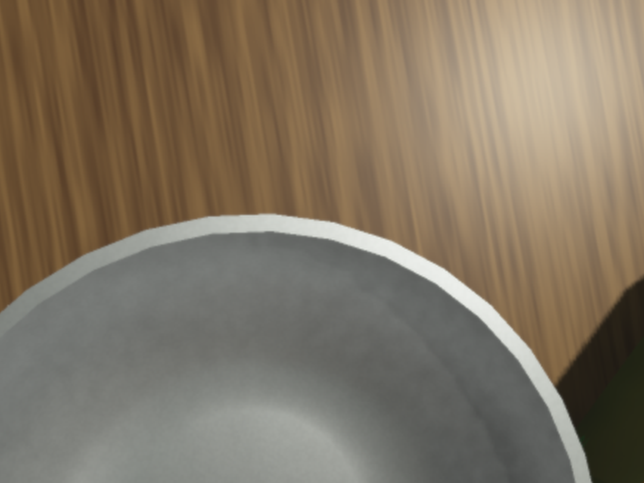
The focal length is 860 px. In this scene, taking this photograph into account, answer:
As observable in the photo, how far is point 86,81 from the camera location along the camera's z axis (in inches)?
7.04

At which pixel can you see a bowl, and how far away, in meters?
(238,439), 0.176 meters

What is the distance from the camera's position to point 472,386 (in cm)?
16.9

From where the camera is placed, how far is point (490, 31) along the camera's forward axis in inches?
7.57

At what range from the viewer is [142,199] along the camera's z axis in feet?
0.589

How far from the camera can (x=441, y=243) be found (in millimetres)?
188

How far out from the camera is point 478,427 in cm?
17.2

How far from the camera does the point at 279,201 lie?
0.184 m

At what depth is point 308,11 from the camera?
0.186 meters
